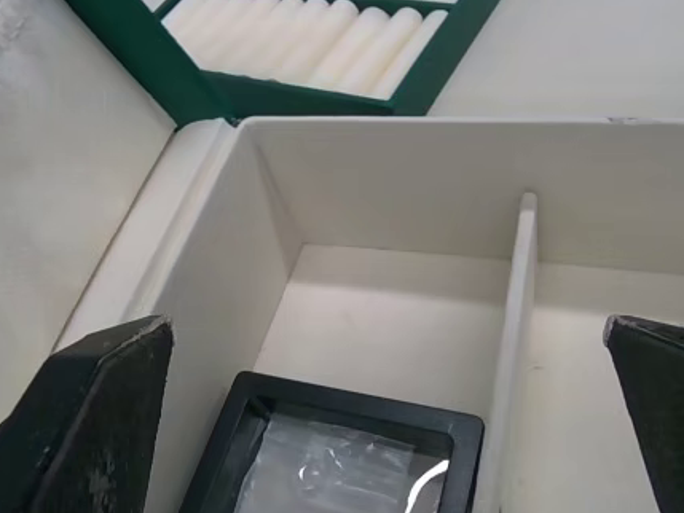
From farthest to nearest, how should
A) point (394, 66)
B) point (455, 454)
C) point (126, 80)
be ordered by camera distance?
point (394, 66), point (126, 80), point (455, 454)

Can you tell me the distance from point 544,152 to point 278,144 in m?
0.073

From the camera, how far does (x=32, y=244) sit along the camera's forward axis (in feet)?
0.500

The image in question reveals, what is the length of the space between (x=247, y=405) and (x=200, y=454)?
1.8 cm

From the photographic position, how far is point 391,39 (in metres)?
0.262

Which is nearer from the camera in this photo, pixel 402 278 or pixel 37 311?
pixel 37 311

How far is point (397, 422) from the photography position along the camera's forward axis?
15.5 centimetres

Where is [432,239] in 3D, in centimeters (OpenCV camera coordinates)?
(2.8, -0.5, 19.5)

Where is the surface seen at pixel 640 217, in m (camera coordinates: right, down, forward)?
(0.078, -0.010, 0.164)

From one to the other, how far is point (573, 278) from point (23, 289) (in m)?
0.149

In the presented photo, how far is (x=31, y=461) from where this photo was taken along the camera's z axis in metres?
0.059

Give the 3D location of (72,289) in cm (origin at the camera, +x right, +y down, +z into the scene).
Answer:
(-6.9, 0.8, 16.0)

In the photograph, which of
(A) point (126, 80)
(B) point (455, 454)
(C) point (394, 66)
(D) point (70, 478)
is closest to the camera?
(D) point (70, 478)

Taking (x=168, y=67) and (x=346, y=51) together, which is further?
(x=346, y=51)

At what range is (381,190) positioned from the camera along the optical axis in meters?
0.185

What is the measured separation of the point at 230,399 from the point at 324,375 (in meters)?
0.034

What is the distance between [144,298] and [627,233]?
12.9 cm

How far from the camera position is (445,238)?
0.193 m

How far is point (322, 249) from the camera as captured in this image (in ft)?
0.700

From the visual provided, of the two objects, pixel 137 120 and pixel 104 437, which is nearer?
pixel 104 437

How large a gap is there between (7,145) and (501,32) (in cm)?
21.7

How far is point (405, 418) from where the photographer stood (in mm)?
155

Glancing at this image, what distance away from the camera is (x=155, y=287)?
156 millimetres
